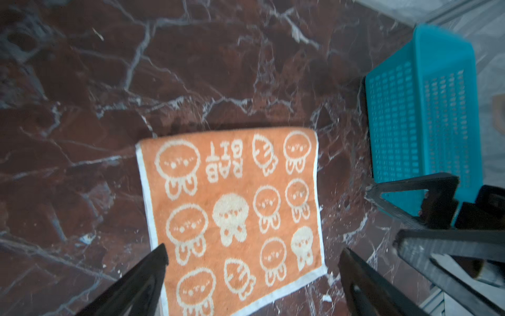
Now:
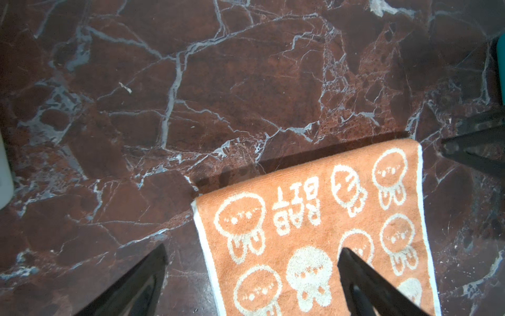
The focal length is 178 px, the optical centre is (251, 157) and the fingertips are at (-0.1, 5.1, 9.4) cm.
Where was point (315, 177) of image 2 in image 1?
[239, 140]
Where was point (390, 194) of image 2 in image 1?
[294, 164]
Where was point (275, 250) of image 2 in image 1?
[205, 193]
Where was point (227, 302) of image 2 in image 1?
[160, 231]
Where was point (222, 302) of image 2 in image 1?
[155, 231]
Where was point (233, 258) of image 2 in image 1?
[168, 196]
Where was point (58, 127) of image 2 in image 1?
[25, 48]
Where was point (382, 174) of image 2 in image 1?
[290, 147]
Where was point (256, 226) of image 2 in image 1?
[190, 172]
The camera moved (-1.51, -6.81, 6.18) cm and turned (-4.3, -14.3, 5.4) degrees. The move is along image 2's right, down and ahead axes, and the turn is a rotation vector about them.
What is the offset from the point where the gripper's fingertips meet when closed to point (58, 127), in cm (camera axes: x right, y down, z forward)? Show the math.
Match in image 1: (25, 48)
Lens distortion: small, but non-square pixels can throw off triangulation
Estimated depth ≈ 14.7 cm
Right of the camera ≈ -16.1 cm
Down from the camera ≈ -2.4 cm
From the fingertips = (right, down, depth) - fingertips = (-16.1, -2.4, 14.7) - (-0.1, 5.1, 9.4) = (-16.0, -7.5, 5.3) cm
If I closed now, would that point be between the fingertips? no
